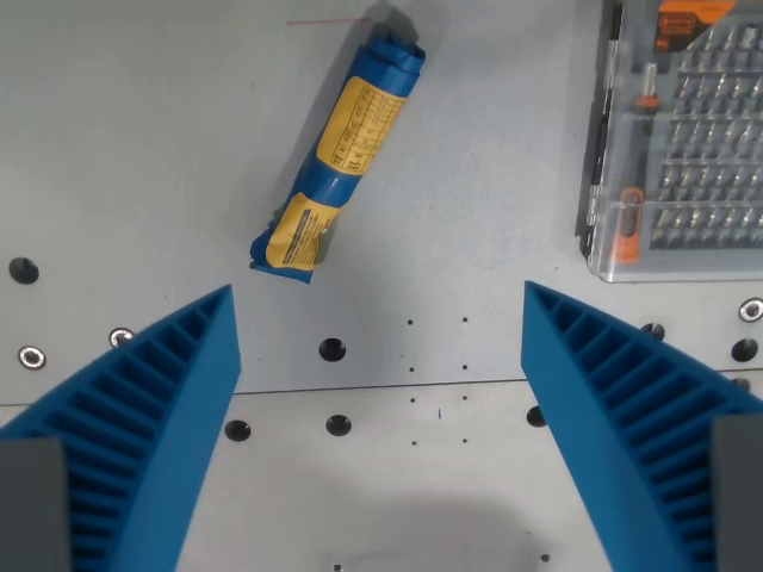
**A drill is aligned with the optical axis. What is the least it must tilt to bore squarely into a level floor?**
approximately 25 deg

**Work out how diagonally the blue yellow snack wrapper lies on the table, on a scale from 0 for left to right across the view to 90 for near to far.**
approximately 62 deg

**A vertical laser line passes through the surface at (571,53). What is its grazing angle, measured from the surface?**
approximately 90 deg

